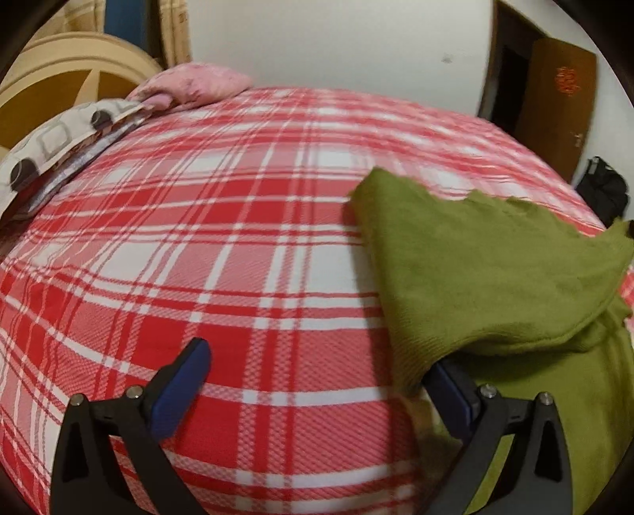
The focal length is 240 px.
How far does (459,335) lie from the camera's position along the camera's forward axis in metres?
0.09

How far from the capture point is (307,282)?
15.1 centimetres

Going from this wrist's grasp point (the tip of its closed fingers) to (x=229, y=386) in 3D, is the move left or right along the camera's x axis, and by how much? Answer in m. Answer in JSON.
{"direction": "left", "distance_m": 0.039}

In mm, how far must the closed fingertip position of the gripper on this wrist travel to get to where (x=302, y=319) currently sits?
8

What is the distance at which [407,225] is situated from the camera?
6.31 inches

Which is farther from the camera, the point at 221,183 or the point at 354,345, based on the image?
the point at 221,183

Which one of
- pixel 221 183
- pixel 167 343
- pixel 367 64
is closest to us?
pixel 167 343

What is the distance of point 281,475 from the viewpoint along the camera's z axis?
0.250 feet

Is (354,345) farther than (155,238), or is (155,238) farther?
(155,238)

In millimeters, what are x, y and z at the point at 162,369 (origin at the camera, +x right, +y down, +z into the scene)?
(-61, 41, 81)

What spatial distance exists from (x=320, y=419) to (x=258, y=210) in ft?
0.55

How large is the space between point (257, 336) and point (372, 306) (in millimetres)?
68

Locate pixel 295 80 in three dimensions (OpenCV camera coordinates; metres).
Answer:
(-0.105, -1.387, 1.382)

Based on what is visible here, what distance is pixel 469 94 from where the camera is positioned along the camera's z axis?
1.40 m

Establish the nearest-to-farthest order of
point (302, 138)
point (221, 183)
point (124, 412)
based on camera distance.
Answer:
point (124, 412)
point (221, 183)
point (302, 138)

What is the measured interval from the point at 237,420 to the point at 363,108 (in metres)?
0.71

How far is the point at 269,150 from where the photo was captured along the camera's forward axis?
0.938ft

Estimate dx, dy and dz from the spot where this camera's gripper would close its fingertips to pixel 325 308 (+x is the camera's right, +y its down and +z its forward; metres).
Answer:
(0.009, -0.012, 0.008)

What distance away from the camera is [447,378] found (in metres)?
0.08

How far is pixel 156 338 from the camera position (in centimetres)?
11.7

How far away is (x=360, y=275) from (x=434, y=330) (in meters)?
0.07

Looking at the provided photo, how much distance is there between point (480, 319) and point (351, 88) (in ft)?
6.46

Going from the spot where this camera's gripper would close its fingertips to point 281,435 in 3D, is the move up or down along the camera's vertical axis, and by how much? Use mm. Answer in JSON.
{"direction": "down", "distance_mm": 40}

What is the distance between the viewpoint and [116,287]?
138 mm

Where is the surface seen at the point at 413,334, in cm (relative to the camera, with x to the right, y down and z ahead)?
(4.8, 3.0, 10.3)

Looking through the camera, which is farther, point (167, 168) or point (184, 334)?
point (167, 168)

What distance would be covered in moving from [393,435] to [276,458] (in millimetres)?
54
